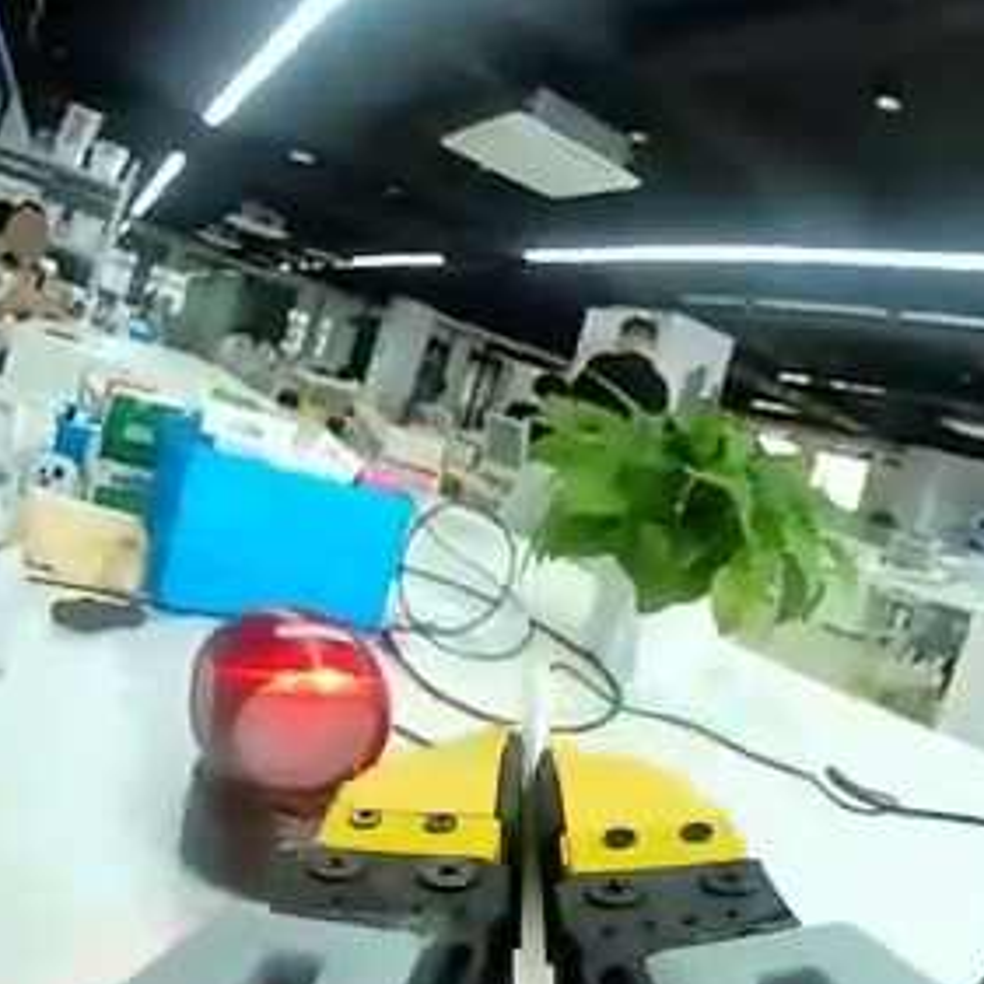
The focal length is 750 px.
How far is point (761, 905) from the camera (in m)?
0.061
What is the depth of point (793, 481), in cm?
71.6
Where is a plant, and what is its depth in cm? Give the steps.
Location: (691, 516)
Edge pixels: (547, 511), (827, 527)
Apparent span = √((827 - 547)² + (527 - 511)²) = 280 px
True span ≈ 28.8 cm
Distance = focal length · true span / apparent span = 750 · 28.8 / 280 = 77.1 cm
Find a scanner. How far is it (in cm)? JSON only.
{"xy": [285, 712], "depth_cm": 27.3}
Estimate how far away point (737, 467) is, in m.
0.698
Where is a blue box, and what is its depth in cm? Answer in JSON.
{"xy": [278, 537], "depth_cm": 58.8}
